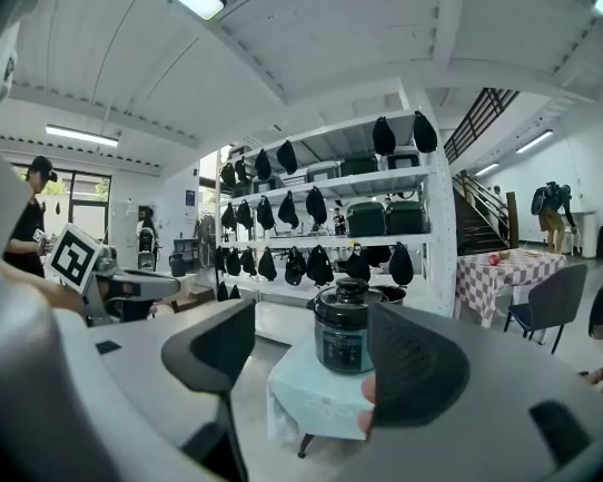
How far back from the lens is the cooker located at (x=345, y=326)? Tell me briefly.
Estimated at 0.4 m.
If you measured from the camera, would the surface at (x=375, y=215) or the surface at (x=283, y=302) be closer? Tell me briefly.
The surface at (x=375, y=215), by the look of it.
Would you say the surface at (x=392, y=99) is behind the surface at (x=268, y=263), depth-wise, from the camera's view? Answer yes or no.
yes
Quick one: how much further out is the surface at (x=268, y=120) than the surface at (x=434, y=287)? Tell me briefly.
About 0.9 m further away.
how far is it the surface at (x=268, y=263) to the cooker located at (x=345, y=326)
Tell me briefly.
The distance is about 1.0 m.
